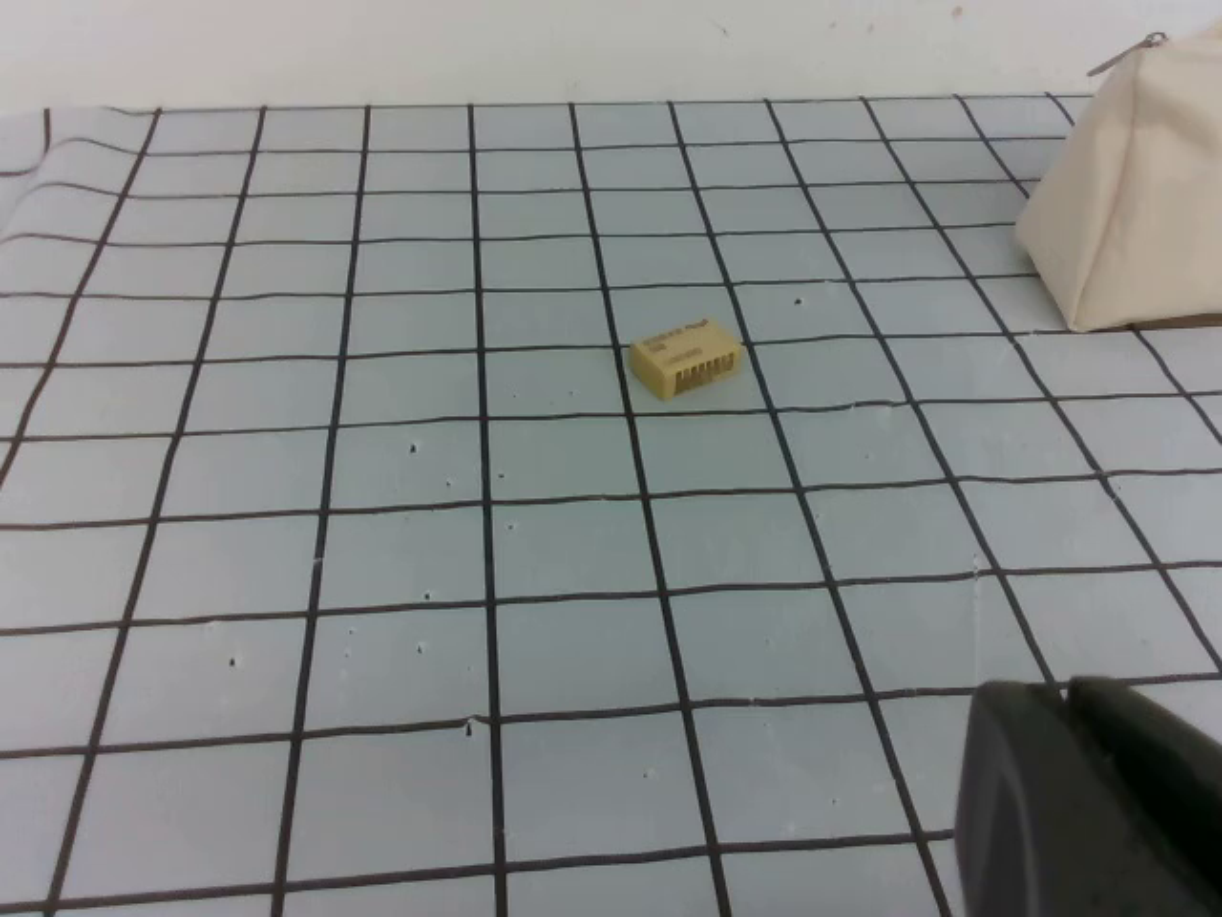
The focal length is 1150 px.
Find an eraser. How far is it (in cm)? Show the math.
Position in the image: (684, 358)
Edge pixels: (637, 375), (737, 341)
Size in the image = sqrt((737 - 637)^2 + (375 - 341)^2) = 106 px
Real size: about 3.9 cm
Distance = focal length * real size / size in the image = 1150 * 3.9 / 106 = 42.3 cm
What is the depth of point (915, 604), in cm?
33.9
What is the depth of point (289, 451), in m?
0.383
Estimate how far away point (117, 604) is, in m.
0.330
